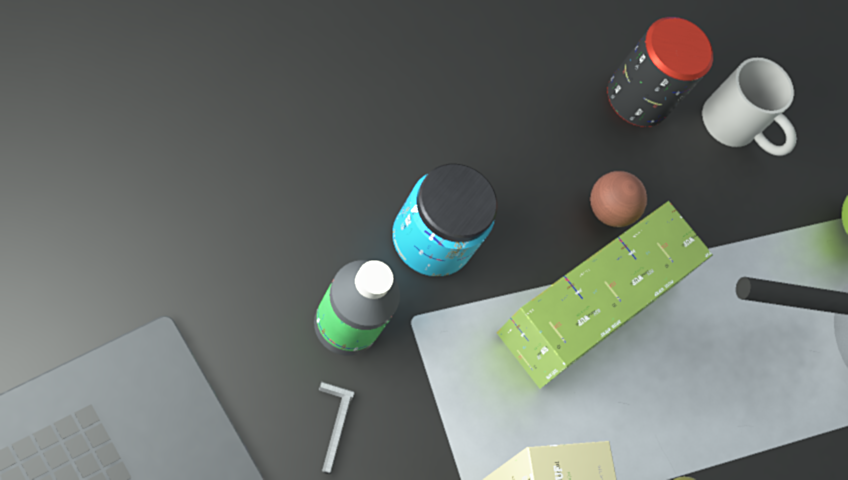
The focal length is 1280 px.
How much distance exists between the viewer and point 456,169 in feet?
3.897

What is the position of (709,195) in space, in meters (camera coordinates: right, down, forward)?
(0.306, -0.048, 1.368)

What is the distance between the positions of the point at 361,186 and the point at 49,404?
0.366 metres

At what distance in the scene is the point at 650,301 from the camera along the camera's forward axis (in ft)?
3.983

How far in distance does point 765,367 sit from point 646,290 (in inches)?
7.14

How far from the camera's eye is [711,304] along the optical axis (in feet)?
4.318

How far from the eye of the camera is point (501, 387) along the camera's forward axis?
122.0 cm

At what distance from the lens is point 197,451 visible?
1.111 metres

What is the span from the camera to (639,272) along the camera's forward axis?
48.15 inches

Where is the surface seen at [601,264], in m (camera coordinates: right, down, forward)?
(0.169, 0.023, 1.216)

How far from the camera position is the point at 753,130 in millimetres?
1368

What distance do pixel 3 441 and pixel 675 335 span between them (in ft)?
2.132

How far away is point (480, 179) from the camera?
1.190 meters

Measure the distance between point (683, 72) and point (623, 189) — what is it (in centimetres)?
13.3

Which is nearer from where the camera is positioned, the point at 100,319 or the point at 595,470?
the point at 595,470

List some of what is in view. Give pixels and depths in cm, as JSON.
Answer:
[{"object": "mug", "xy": [744, 117], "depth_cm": 134.9}, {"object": "box", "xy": [603, 294], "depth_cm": 120.4}]

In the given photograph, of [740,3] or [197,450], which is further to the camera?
[740,3]
